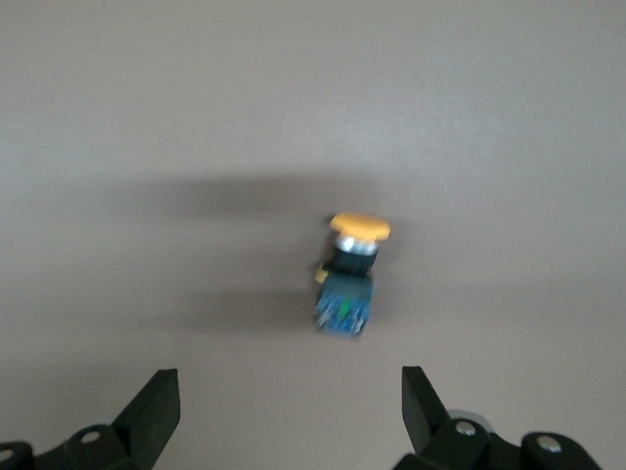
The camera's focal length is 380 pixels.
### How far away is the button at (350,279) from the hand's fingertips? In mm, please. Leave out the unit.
106

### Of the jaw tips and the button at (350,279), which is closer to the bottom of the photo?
the jaw tips

